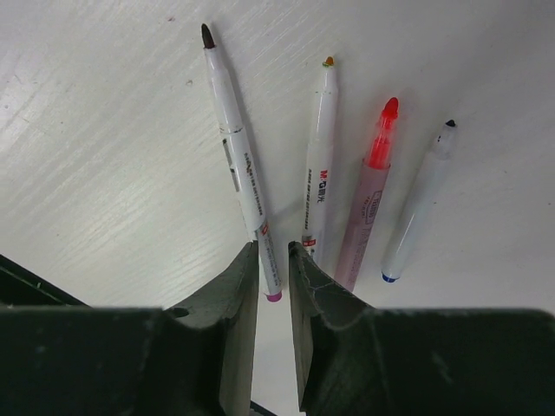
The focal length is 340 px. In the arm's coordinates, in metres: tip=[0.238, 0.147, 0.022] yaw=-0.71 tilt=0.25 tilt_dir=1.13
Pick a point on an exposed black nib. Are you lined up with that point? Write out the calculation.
Exposed black nib: pixel (206, 36)
Going straight down, the gripper lands at: (275, 227)
Gap right in the picture ≈ -0.023 m
Gap up in the picture ≈ 0.082 m
Picture right, in the arm's axes = (cos(yaw), sin(yaw)) = (cos(-0.71), sin(-0.71)) = (0.758, -0.652)
Picture up, in the arm's axes = (-sin(yaw), cos(yaw)) = (0.652, 0.758)
Move = gap right × picture right + gap up × picture up = -0.023 × (0.758, -0.652) + 0.082 × (0.652, 0.758) = (0.036, 0.077) m
New position = tip + move = (0.238, 0.147) + (0.036, 0.077) = (0.274, 0.224) m
Length of the move = √(0.036² + 0.077²) = 0.085 m
Lined up (within 0.02 m)? 0.085 ≥ 0.02, so no
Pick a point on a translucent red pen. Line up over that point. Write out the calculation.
Translucent red pen: pixel (375, 169)
Going straight down, the gripper lands at: (275, 227)
Gap right in the picture ≈ 0.038 m
Gap up in the picture ≈ 0.038 m
Picture right, in the arm's axes = (cos(yaw), sin(yaw)) = (cos(-0.71), sin(-0.71)) = (0.758, -0.652)
Picture up, in the arm's axes = (-sin(yaw), cos(yaw)) = (0.652, 0.758)
Move = gap right × picture right + gap up × picture up = 0.038 × (0.758, -0.652) + 0.038 × (0.652, 0.758) = (0.054, 0.004) m
New position = tip + move = (0.238, 0.147) + (0.054, 0.004) = (0.292, 0.151) m
Length of the move = √(0.054² + 0.004²) = 0.054 m
Already lined up (within 0.02 m)? 0.054 ≥ 0.02, so no
